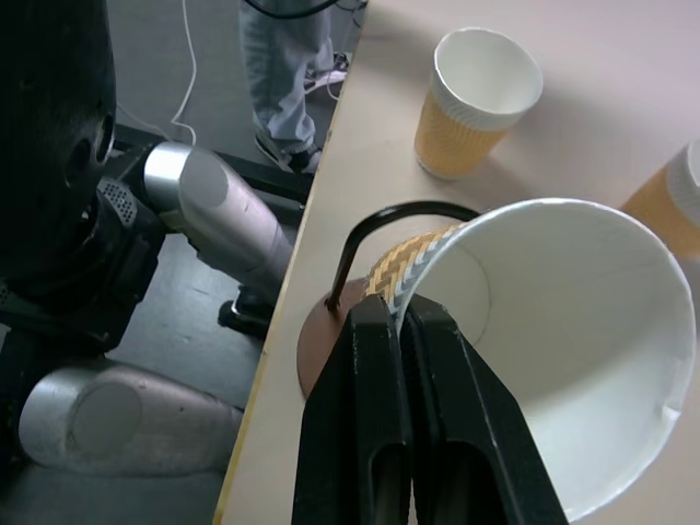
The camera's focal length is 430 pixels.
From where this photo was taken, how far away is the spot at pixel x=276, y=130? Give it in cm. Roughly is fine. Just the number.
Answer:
98
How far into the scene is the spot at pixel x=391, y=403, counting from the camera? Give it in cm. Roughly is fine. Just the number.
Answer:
6
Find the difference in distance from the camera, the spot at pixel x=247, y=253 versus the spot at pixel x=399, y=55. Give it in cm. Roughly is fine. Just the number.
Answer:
13
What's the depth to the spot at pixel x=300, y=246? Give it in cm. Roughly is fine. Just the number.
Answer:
30
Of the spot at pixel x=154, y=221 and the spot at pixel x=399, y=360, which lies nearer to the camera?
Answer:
spot at pixel x=399, y=360
